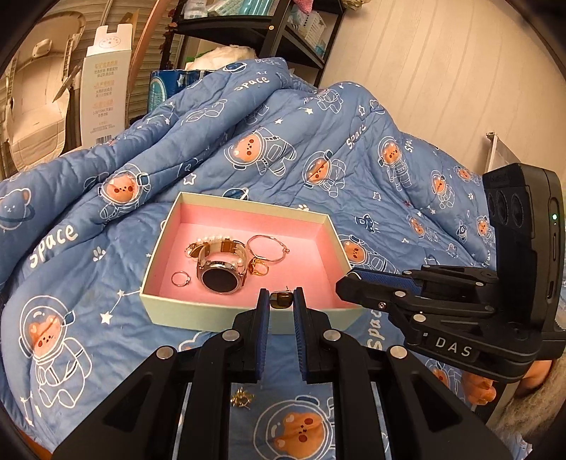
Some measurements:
what is distance of point column 150, row 180 to the camera
240 millimetres
Locate a dark stud and estimate the distance from the camera (mm).
column 281, row 299, 121 millimetres
